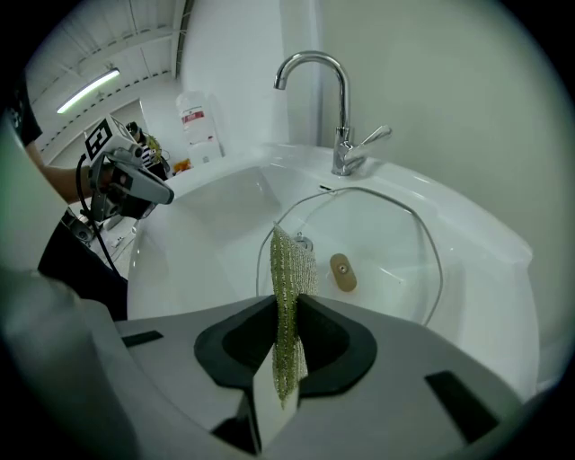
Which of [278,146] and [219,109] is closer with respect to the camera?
[278,146]

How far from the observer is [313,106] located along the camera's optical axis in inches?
16.73

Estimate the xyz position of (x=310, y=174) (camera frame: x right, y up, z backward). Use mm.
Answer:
(55, 137, -329)

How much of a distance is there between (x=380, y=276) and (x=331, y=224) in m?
0.16

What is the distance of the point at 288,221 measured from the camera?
40.6 centimetres

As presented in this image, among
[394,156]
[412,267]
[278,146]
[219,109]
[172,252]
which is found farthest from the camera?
[219,109]

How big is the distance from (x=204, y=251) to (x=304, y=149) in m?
0.42

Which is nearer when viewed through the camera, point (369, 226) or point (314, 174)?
point (369, 226)

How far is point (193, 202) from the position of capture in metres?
0.36

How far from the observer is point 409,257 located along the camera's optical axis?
207 mm

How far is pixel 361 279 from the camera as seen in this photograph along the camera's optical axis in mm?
247

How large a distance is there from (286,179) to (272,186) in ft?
0.23

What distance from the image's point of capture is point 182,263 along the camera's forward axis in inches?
9.47

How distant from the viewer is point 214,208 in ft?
1.32

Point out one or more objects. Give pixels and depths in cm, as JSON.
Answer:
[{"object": "chrome faucet", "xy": [344, 109], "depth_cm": 21.1}, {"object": "lid", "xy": [395, 260], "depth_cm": 22.9}, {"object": "white bottle", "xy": [199, 127], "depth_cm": 90.5}, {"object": "green scrub cloth", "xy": [287, 278], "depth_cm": 10.3}]

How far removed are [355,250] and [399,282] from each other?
117mm

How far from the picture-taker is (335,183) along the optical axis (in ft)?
0.95

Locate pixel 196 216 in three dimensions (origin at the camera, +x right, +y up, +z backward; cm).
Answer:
(-28.3, 3.8, -36.9)
